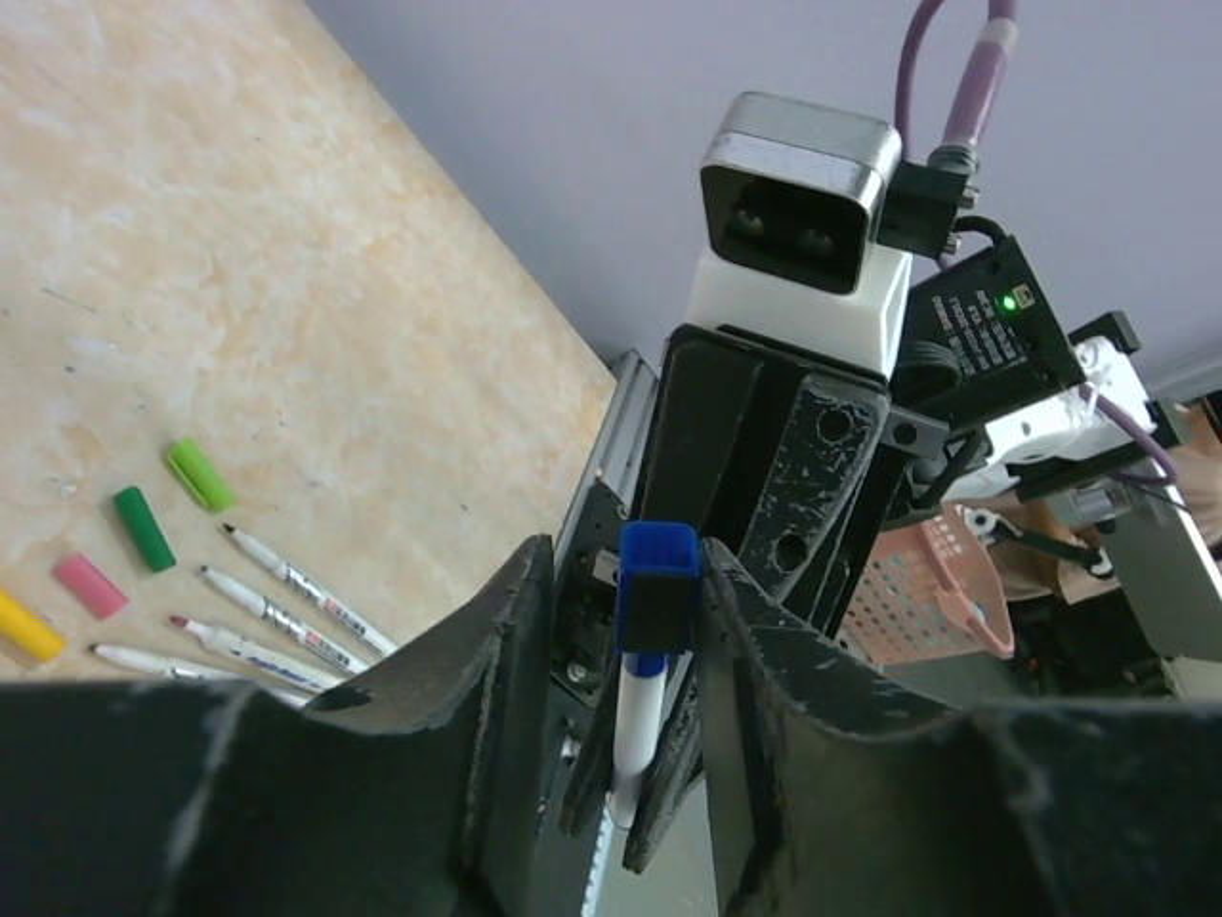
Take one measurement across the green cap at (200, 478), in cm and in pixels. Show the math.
True size ≈ 4.0 cm
Edges: (176, 444), (222, 509)
Apparent size = √((222 − 176)² + (509 − 444)²) = 80 px
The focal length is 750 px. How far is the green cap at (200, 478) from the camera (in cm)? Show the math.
Distance from the camera = focal length × true size ÷ apparent size = 750 × 4.0 ÷ 80 = 37.5 cm
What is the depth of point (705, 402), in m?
0.190
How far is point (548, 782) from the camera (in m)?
0.486
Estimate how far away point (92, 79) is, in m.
0.429
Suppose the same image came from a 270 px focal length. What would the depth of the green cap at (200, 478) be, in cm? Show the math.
Distance from the camera = focal length × true size ÷ apparent size = 270 × 4.0 ÷ 80 = 13.5 cm
